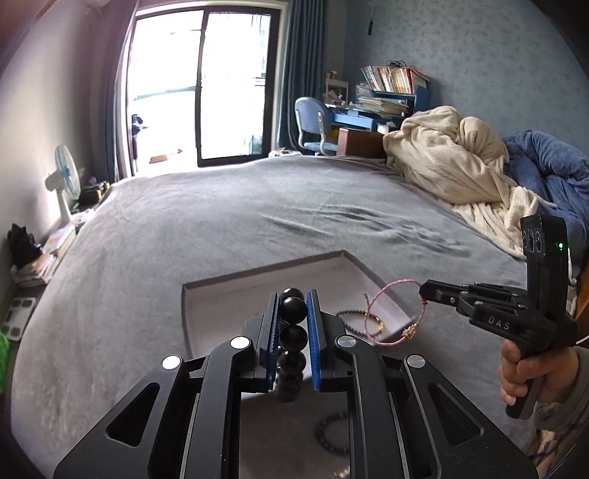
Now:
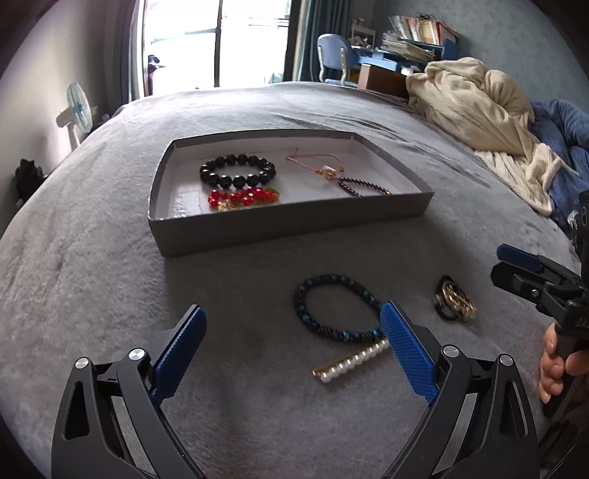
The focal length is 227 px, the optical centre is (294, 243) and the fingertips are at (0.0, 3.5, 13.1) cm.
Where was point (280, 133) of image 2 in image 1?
[278, 267]
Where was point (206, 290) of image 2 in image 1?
[256, 436]
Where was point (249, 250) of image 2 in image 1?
[278, 403]
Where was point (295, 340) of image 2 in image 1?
[321, 459]
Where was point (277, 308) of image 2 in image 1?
[306, 442]
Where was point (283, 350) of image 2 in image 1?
[315, 466]
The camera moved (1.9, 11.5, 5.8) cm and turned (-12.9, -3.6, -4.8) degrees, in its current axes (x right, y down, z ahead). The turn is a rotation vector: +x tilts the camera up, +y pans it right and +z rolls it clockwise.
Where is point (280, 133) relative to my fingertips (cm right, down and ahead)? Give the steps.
In image 1: (278, 267)
Lens distortion: too large to triangulate
Estimated depth: about 30.8 cm
Right of the camera: about -2.1 cm
Down from the camera: about -16.2 cm
Offset = (right, down, depth) - fingertips = (-2.1, -16.2, 30.8) - (0.0, 3.5, 13.1) = (-2.1, -19.7, 17.7) cm
If I closed now, would that point be between the fingertips? no
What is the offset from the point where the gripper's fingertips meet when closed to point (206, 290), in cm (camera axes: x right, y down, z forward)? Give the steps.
In image 1: (256, 436)
Lens distortion: too large to triangulate
Estimated depth: about 14.3 cm
Right of the camera: about -6.0 cm
Down from the camera: about 3.2 cm
Offset = (right, down, depth) - fingertips = (-6.0, 3.2, 14.3) - (0.0, 3.5, 13.1) = (-6.0, -0.3, 1.2) cm
If I closed now, would that point be between the fingertips? no
